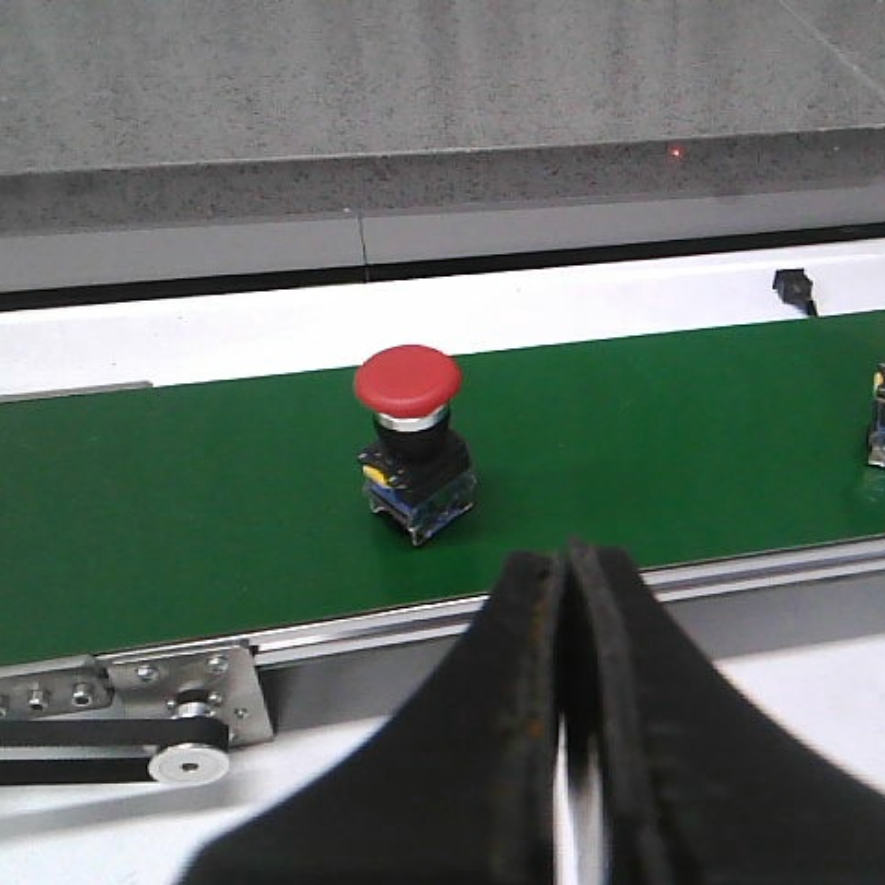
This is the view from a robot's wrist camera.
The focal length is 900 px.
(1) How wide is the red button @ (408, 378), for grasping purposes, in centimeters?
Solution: The red button @ (408, 378): about 4 centimeters.
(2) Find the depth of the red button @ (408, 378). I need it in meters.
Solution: It's roughly 0.33 meters from the lens.
